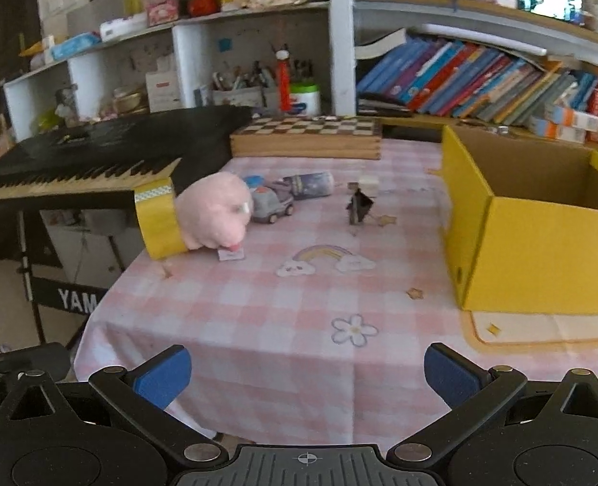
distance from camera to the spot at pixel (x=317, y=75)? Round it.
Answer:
Measured from the camera, the spot at pixel (x=317, y=75) is 92 centimeters away.
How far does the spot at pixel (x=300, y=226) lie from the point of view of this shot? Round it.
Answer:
The camera is separated from the spot at pixel (x=300, y=226) by 44 centimeters.
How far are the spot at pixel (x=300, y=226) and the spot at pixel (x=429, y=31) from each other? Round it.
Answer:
The vector from the spot at pixel (x=300, y=226) to the spot at pixel (x=429, y=31) has a length of 55 centimeters.
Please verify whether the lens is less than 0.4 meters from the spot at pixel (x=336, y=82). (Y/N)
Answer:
N
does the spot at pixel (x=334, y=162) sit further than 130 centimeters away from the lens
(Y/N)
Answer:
N
